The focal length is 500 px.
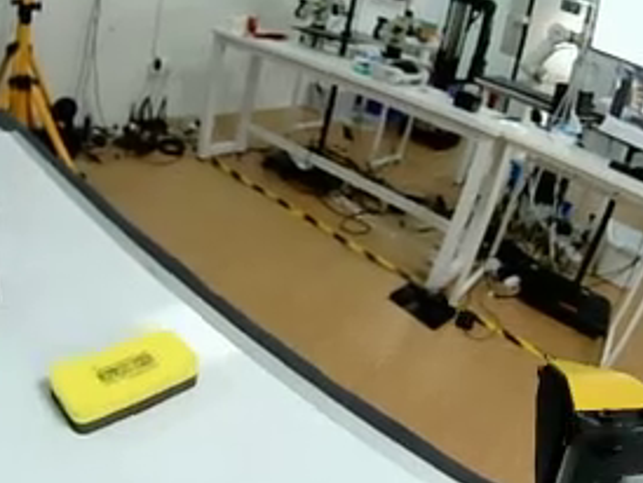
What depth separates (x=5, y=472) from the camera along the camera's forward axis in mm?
246

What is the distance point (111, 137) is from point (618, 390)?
291.6 cm

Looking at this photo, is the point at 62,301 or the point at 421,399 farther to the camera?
the point at 421,399

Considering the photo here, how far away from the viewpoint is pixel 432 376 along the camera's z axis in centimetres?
162.1

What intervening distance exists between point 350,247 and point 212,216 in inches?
25.53

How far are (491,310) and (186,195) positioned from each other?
1.518 meters

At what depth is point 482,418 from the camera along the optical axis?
1477 mm

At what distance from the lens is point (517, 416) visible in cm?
150.0

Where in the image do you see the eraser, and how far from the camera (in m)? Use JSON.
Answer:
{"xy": [120, 381], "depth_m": 0.318}

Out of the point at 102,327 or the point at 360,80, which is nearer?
the point at 102,327

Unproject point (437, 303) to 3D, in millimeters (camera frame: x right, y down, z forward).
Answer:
(473, 261, 1975)

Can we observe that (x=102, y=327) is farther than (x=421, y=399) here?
No

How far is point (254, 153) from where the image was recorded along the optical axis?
302.8 centimetres

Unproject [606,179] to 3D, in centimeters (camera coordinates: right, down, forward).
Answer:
(96.8, -16.6, 146.5)

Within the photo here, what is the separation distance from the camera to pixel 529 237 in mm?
2679

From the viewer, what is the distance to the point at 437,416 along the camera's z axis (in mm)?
1456

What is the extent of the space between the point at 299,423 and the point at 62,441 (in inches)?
6.81

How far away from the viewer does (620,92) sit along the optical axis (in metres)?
1.764
